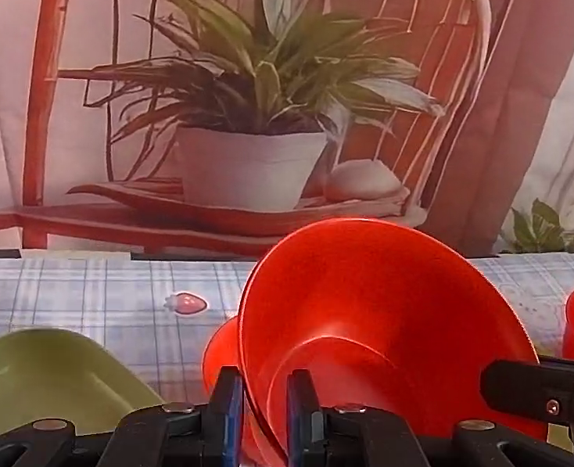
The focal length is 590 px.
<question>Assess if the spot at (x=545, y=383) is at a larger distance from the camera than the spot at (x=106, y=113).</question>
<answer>no</answer>
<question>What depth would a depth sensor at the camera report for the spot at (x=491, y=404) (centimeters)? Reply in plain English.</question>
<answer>Somewhere near 20.0 centimetres.</answer>
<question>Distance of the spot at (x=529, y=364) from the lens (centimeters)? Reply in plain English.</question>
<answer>It's 18.9 centimetres away.</answer>
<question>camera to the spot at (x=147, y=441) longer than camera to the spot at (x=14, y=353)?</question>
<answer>no</answer>
